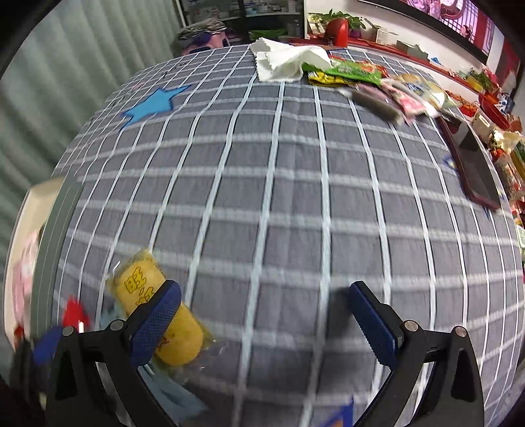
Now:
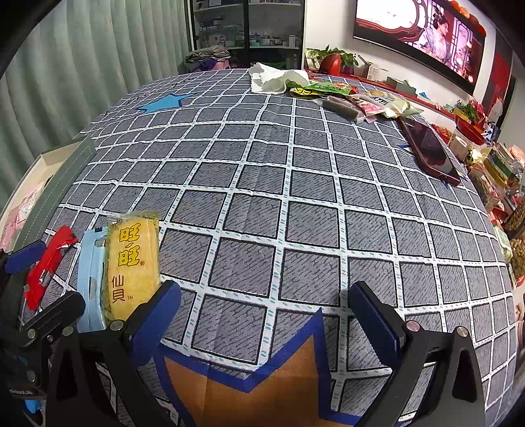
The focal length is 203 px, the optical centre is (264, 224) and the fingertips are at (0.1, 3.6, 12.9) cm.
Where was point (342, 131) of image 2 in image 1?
[383, 145]
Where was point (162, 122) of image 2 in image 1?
[151, 139]
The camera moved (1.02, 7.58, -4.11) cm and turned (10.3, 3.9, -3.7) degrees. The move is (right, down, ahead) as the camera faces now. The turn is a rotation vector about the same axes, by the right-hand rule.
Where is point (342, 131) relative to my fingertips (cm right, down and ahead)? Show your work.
In image 1: (383, 145)
Lens distortion: large, but it mostly cancels out here
Corrected for the turn = (383, 145) rotated by (-10.3, -3.9, 3.7) degrees = (363, 193)
Shift in y = 193 - 131 = 62 px
Pixels from centre = 193 - 224 = -31 px
Depth = (focal length × move down - pixels from centre × move ahead) / shift = (203 × 7.58 - (-31) × (-4.11)) / 62 = (1538.74 - 127.41) / 62 = 1411.33 / 62 = 22.8 cm
Right of the camera ≈ 10.1 cm
Down from the camera ≈ -12.0 cm
From the fingertips = (right, down, depth) - fingertips = (10.1, -12.0, 22.8) - (0.1, 3.6, 12.9) = (10.0, -15.6, 9.9) cm
Would the fingertips close on that exact spot? no
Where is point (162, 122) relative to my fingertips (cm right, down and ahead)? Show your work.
In image 1: (151, 139)
Lens distortion: too large to triangulate
Depth ≈ 23.9 cm
Right of the camera ≈ -14.8 cm
Down from the camera ≈ -14.7 cm
From the fingertips = (right, down, depth) - fingertips = (-14.8, -14.7, 23.9) - (0.1, 3.6, 12.9) = (-14.9, -18.3, 11.0) cm
Would the fingertips close on that exact spot? no
